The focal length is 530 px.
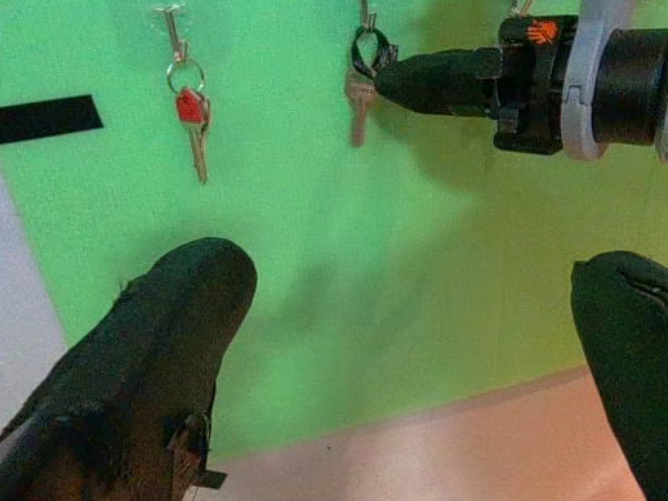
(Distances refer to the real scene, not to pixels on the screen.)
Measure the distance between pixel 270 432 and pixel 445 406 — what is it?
14.1 centimetres

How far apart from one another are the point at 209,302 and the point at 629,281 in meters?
0.069

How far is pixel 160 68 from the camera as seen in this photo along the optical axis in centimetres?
25.2

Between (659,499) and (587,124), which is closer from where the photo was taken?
(659,499)

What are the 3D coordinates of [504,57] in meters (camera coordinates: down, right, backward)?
(-0.080, 0.070, -0.207)

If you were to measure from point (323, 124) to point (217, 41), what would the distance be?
6.9 cm

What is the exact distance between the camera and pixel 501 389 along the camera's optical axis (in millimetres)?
427

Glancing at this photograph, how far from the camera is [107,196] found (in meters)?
0.274

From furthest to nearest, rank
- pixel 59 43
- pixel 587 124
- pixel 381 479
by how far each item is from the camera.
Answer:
pixel 381 479, pixel 59 43, pixel 587 124

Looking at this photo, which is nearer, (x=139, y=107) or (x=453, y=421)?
(x=139, y=107)

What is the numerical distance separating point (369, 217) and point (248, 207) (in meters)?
0.074

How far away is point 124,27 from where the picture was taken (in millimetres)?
240

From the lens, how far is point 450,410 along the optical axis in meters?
0.422

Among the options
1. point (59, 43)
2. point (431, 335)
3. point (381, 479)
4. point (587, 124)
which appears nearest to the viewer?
point (587, 124)

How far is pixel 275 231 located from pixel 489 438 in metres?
0.285

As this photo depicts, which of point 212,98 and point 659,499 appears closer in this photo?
point 659,499

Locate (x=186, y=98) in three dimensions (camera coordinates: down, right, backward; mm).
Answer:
(-75, -73, -257)

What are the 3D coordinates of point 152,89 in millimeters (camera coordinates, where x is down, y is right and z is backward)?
(-79, -89, -255)

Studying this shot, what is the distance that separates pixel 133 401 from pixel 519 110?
0.647 ft

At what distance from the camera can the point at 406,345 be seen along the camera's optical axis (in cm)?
37.7

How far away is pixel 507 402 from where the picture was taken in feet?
1.434

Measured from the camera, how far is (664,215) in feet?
1.264

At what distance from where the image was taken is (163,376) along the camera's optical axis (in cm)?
6.9
